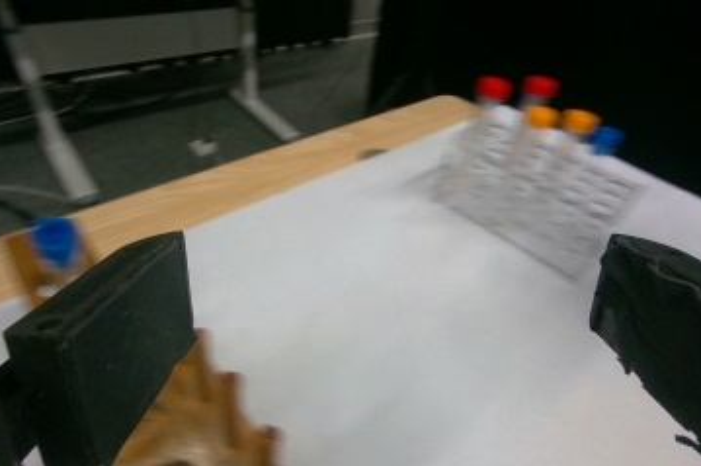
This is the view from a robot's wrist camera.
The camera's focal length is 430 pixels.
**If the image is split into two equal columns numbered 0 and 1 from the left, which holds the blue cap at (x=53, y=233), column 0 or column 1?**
column 0

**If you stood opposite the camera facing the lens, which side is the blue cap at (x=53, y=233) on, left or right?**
right

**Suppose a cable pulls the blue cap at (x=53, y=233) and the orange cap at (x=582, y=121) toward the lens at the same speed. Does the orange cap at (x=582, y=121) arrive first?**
no

